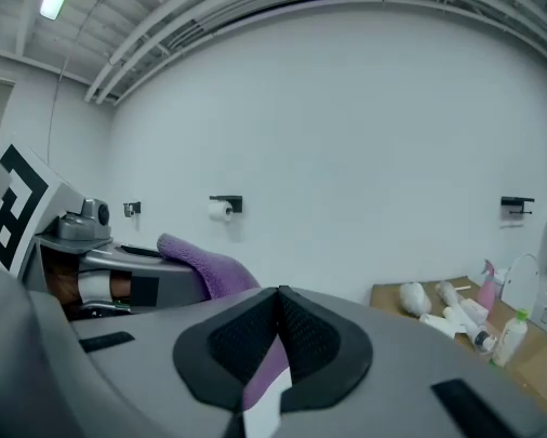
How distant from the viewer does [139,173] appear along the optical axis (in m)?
1.27

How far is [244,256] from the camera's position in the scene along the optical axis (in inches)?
37.07

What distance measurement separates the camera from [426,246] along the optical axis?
24.31 inches

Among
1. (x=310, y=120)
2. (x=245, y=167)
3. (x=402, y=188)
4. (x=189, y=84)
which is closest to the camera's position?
(x=402, y=188)

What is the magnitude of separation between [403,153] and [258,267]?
967 mm

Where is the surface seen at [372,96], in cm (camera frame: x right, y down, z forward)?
(51.1, -62.6, 63.3)

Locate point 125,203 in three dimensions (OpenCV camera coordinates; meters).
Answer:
(-1.370, -0.119, 1.223)

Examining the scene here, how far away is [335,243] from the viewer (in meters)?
0.77

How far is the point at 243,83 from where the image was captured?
857mm

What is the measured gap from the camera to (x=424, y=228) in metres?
0.62

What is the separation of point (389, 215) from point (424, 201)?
7.65 inches

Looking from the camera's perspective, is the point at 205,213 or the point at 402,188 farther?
the point at 205,213

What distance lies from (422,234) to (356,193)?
0.39 m

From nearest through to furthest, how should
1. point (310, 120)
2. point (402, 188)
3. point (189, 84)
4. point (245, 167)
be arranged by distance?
point (402, 188) < point (310, 120) < point (245, 167) < point (189, 84)

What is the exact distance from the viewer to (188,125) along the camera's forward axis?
1.02 meters

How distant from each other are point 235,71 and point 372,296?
159.1 cm

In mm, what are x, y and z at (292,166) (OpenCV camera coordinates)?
(97, -272, 808)

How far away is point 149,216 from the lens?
4.071 ft

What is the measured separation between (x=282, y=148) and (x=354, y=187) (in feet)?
1.36

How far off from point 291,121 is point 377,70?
58.7 cm

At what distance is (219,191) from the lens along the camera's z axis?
0.96m

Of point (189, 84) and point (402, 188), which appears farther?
point (189, 84)

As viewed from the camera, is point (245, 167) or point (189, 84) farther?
point (189, 84)
